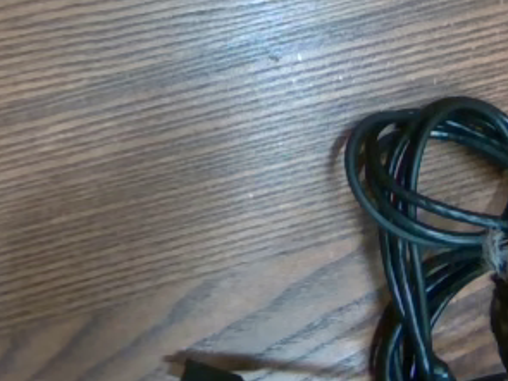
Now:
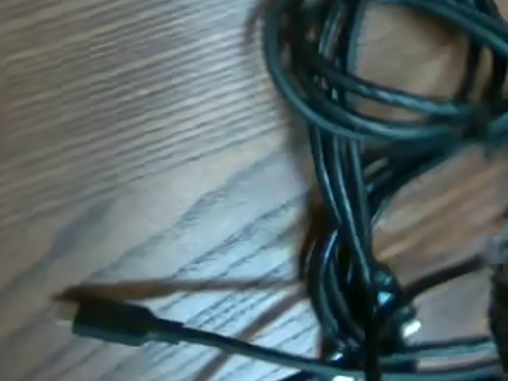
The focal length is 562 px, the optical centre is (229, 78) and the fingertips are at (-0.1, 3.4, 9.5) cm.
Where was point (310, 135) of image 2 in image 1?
[380, 239]
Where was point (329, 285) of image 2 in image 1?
[395, 378]
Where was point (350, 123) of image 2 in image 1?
[412, 229]
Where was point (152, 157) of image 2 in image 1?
[253, 248]
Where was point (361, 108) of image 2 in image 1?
[421, 218]
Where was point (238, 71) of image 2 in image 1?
[325, 185]
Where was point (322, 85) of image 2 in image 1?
[391, 198]
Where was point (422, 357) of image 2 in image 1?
out of view
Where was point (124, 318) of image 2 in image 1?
[222, 380]
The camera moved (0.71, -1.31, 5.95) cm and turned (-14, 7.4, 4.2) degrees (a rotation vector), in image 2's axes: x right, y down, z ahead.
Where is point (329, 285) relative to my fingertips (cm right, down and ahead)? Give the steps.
Match in image 1: (395, 378)
Lens distortion: small
With the camera's turn undone = (395, 378) rotated by (14, -7.4, -4.2) degrees = (322, 205)
Disparity in y = 205 - 285 = -80 px
Pixels from centre = 205 - 78 = 127 px
Depth = (focal length * move down - pixels from centre * move ahead) / disparity = (562 * (-1.31) - 127 * 5.95) / (-80) = (-736.22 - 755.65) / (-80) = -1491.87 / (-80) = 18.6 cm
Right of the camera = (x - centre x) * depth / focal length = (329 - 229) * 18.6 / 562 = 3.3 cm
Down from the camera = (y - centre y) * depth / focal length = (285 - 78) * 18.6 / 562 = 6.9 cm
Offset = (right, down, depth) - fingertips = (3.3, 6.9, 18.6) - (-0.1, 3.4, 9.5) = (3.4, 3.5, 9.1) cm
Is that point where the fingertips would close? no
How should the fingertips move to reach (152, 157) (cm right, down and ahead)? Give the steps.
Match in image 1: (253, 248)
Lens distortion: small
With the camera's turn undone = (253, 248) rotated by (14, -7.4, -4.2) degrees = (187, 106)
Disparity in y = 106 - 157 = -51 px
Pixels from centre = 106 - 78 = 28 px
Depth = (focal length * move down - pixels from centre * move ahead) / disparity = (562 * (-1.31) - 28 * 5.95) / (-51) = (-736.22 - 166.6) / (-51) = -902.82 / (-51) = 17.7 cm
Right of the camera = (x - centre x) * depth / focal length = (152 - 229) * 17.7 / 562 = -2.4 cm
Down from the camera = (y - centre y) * depth / focal length = (157 - 78) * 17.7 / 562 = 2.5 cm
Offset = (right, down, depth) - fingertips = (-2.4, 2.5, 17.7) - (-0.1, 3.4, 9.5) = (-2.3, -0.9, 8.2) cm
Is that point where the fingertips would close? no
